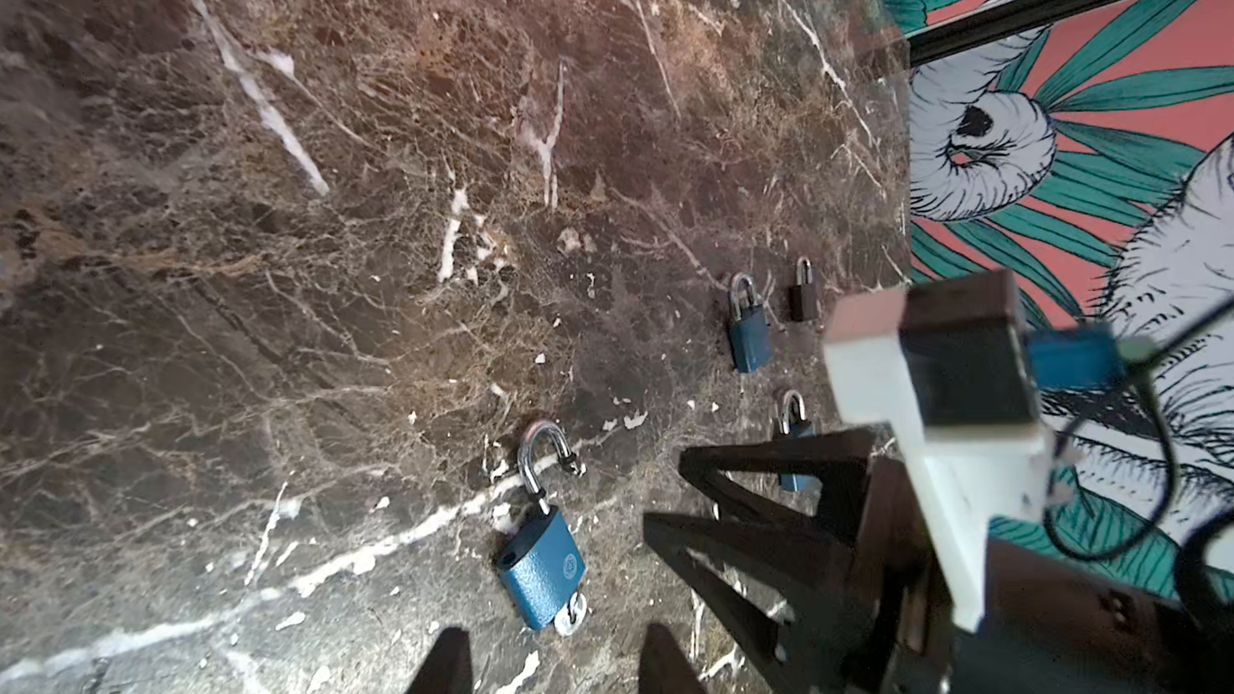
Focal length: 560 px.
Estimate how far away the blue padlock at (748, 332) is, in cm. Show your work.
Physical size ≈ 6.5 cm
Edge pixels: (739, 273), (754, 371)
Size in the image = √((754 − 739)² + (371 − 273)²) = 99 px
Distance = focal length × physical size / size in the image = 560 × 6.5 / 99 = 36.8 cm
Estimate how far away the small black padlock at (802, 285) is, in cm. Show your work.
Physical size ≈ 5.1 cm
Edge pixels: (801, 257), (805, 320)
Size in the image = √((805 − 801)² + (320 − 257)²) = 63 px
Distance = focal length × physical size / size in the image = 560 × 5.1 / 63 = 45.3 cm
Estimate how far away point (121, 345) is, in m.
0.159
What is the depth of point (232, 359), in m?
0.178
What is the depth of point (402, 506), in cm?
21.7
